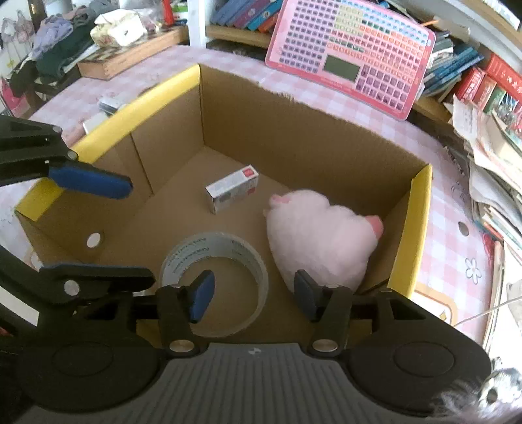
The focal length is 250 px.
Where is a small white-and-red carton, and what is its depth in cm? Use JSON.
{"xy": [233, 191], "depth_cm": 24.3}
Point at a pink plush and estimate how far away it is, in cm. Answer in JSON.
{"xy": [320, 235], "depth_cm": 17.7}
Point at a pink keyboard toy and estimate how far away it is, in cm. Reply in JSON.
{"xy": [352, 55], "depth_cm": 37.0}
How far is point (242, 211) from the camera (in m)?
0.26
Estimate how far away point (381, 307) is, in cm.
7.1
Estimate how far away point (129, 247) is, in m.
0.23
